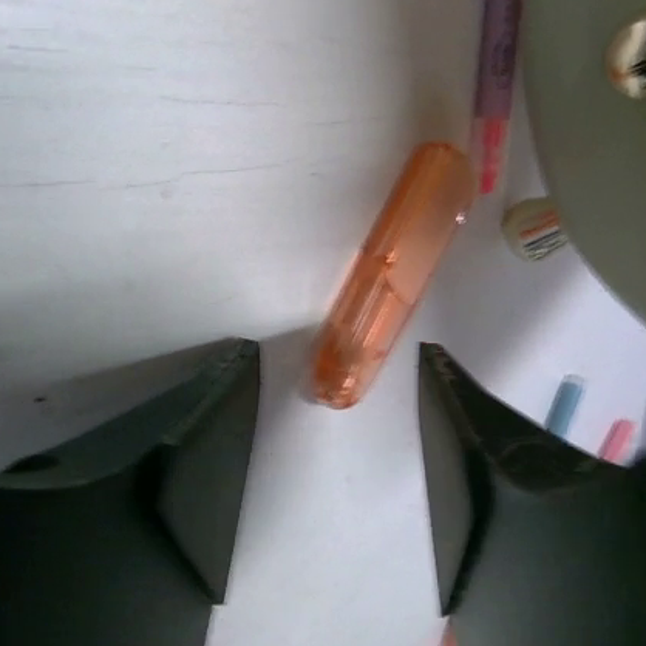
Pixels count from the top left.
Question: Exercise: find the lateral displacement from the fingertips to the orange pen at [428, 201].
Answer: right 2.6 centimetres

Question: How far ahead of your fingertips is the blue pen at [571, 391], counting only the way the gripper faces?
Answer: 9.3 centimetres

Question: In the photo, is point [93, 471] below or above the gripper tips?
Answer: below

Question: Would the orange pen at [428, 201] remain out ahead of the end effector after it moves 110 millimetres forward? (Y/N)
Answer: N

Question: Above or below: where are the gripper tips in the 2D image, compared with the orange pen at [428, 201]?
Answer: below

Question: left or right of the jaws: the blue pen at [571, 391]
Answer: right

